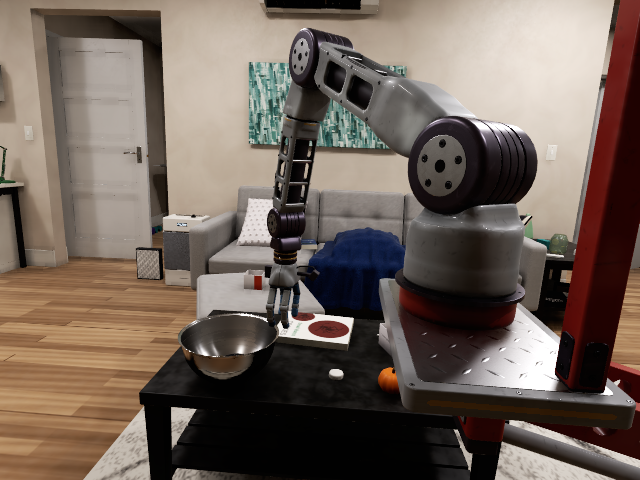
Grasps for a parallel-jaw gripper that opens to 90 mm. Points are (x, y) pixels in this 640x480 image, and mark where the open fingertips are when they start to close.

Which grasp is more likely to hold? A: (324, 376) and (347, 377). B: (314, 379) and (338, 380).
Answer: A

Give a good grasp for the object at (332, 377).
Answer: [[325, 376], [347, 377]]

